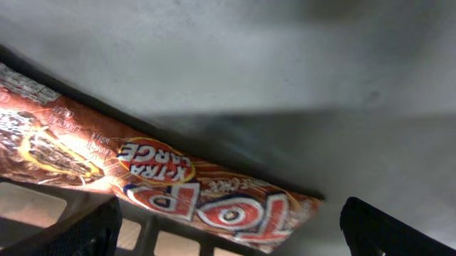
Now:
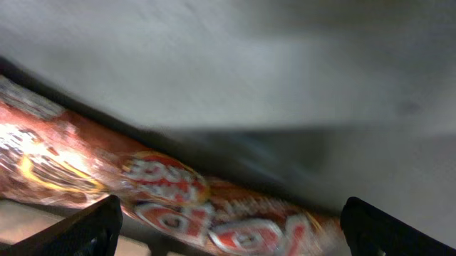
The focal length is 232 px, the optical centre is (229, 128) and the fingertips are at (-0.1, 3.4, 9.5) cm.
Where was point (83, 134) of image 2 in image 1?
[78, 119]
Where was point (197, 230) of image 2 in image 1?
[185, 208]
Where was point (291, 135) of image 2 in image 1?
[273, 119]
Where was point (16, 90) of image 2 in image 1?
[14, 76]
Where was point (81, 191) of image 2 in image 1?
[76, 174]
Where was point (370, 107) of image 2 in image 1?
[344, 94]
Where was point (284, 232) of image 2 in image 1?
[265, 207]
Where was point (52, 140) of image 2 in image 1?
[49, 123]
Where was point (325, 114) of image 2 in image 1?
[305, 99]
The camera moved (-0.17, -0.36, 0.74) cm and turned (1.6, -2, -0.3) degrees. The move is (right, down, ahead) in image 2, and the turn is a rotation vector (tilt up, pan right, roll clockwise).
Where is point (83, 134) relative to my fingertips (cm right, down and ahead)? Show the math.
Same point in image 1: (78, 119)
Lens distortion: small
Corrected for the turn = (78, 119) rotated by (-1.6, 2, 0.3) degrees = (89, 125)
Shift in y = 125 - 134 = -9 px, too small to triangulate
Estimated depth: about 8.7 cm
Right of the camera = (x - centre x) * depth / focal length = (83 - 229) * 8.7 / 232 = -5.5 cm
Down from the camera = (y - centre y) * depth / focal length = (134 - 128) * 8.7 / 232 = 0.2 cm
From the fingertips = (right, down, depth) - fingertips = (-5.5, 0.2, 8.7) - (-0.1, 3.4, 9.5) = (-5.4, -3.2, -0.8) cm
Would closing now pinch that exact spot? no
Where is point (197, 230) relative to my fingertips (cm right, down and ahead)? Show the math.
Same point in image 1: (185, 208)
Lens distortion: small
Corrected for the turn = (185, 208) rotated by (-1.6, 2, 0.3) degrees = (193, 215)
Shift in y = 215 - 230 = -15 px
Pixels from centre = 215 - 128 = 87 px
Depth = (focal length * move down - pixels from centre * move ahead) / shift = (232 * (-0.36) - 87 * 0.74) / (-15) = (-83.52 - 64.38) / (-15) = -147.9 / (-15) = 9.9 cm
Right of the camera = (x - centre x) * depth / focal length = (197 - 229) * 9.9 / 232 = -1.4 cm
Down from the camera = (y - centre y) * depth / focal length = (230 - 128) * 9.9 / 232 = 4.4 cm
From the fingertips = (right, down, depth) - fingertips = (-1.4, 4.4, 9.9) - (-0.1, 3.4, 9.5) = (-1.3, 1.0, 0.4) cm
Would closing now pinch that exact spot? maybe
